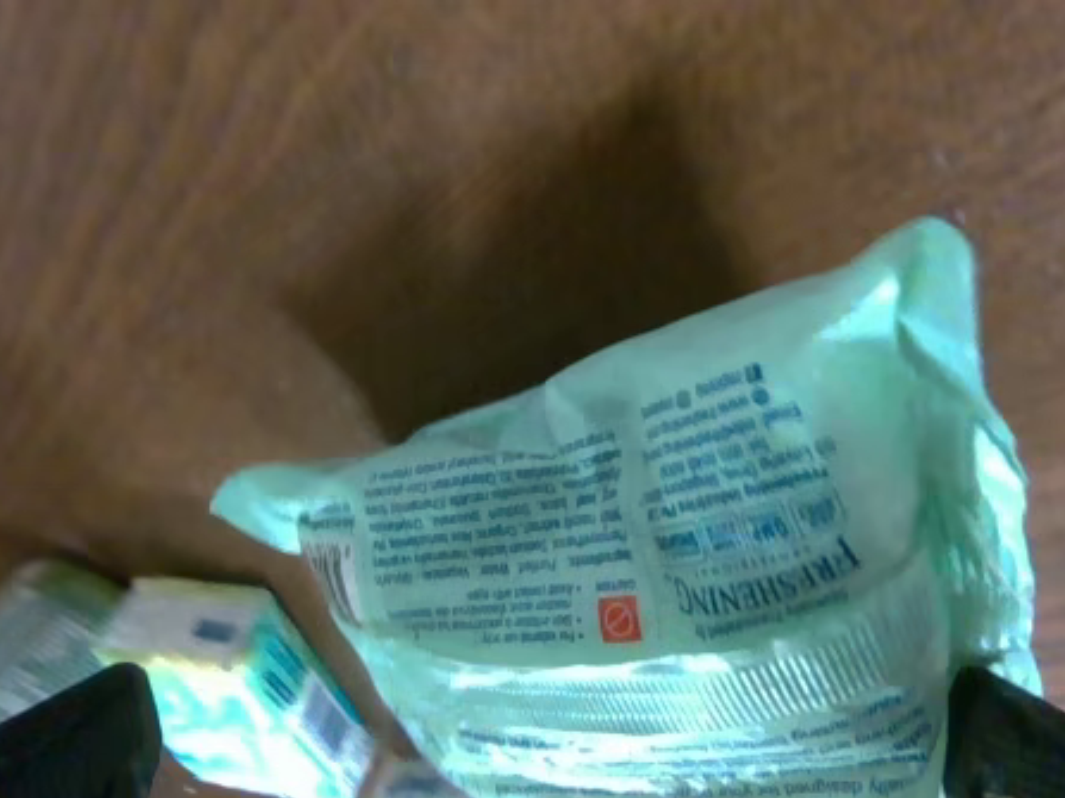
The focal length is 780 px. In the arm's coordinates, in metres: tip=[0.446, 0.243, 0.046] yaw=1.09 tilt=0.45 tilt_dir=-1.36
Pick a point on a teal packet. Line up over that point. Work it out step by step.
Teal packet: pixel (675, 570)
Spot straight below the gripper: (545, 689)
Offset right in the image ≈ 0.011 m
Offset up in the image ≈ 0.017 m
Image right, in the arm's axes = (cos(yaw), sin(yaw)) = (cos(1.09), sin(1.09)) = (0.462, 0.887)
Image up, in the arm's axes = (-sin(yaw), cos(yaw)) = (-0.887, 0.462)
Move = offset right × image right + offset up × image up = 0.011 × (0.462, 0.887) + 0.017 × (-0.887, 0.462) = (-0.010, 0.018) m
New position = tip + move = (0.446, 0.243) + (-0.010, 0.018) = (0.436, 0.261) m
Distance to move = √((-0.010)² + 0.018²) = 0.021 m
Lined up before the move (within 0.02 m)? 0.021 ≥ 0.02, so no
